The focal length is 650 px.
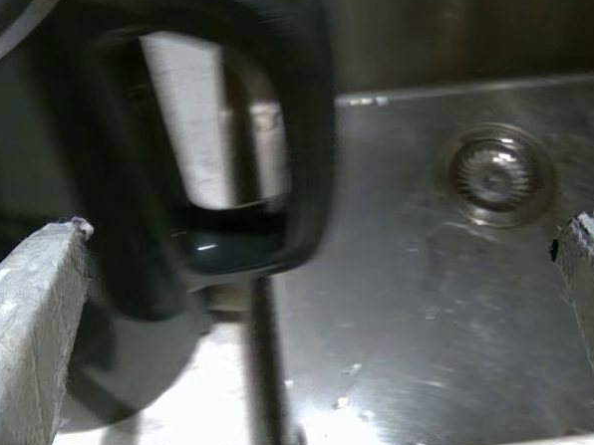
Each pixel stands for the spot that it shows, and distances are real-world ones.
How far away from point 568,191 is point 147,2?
57.8cm

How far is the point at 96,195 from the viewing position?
17.4 cm

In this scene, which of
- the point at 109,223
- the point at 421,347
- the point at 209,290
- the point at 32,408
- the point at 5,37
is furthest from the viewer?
the point at 421,347

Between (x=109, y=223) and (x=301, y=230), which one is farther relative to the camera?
(x=301, y=230)

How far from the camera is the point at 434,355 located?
553mm

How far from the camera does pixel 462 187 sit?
24.78 inches

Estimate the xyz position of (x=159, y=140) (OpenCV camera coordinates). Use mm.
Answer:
(-41, -24, 194)

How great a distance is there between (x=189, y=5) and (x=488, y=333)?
0.49 meters

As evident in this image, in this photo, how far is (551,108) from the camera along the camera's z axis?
673 mm

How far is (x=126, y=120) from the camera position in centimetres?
16.9

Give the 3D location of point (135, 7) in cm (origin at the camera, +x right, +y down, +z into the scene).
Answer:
(-3.3, -4.4, 13.5)

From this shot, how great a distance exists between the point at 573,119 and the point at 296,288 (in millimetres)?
333

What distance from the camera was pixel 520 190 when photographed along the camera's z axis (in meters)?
0.63

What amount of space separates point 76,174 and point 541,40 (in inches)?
22.78

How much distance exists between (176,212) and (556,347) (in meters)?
0.44

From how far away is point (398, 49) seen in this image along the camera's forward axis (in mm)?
620

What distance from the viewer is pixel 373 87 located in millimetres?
659

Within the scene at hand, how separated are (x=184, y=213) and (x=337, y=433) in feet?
1.13

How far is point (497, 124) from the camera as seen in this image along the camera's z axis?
662 millimetres

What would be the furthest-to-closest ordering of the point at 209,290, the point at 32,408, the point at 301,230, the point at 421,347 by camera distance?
the point at 421,347 → the point at 209,290 → the point at 301,230 → the point at 32,408

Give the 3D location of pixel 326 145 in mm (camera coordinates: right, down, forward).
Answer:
(8, -21, 183)

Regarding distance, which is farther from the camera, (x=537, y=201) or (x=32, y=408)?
(x=537, y=201)

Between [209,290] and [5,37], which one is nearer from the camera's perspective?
[5,37]
